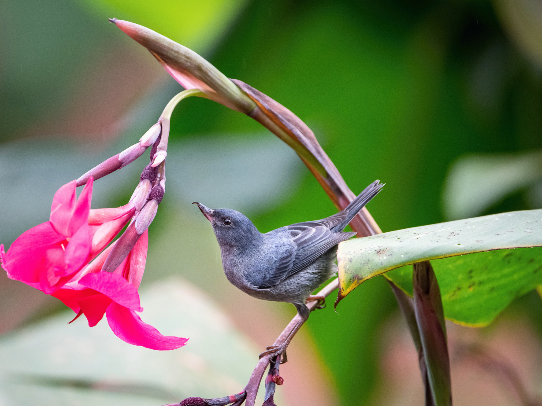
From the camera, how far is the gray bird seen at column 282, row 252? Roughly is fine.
14 inches
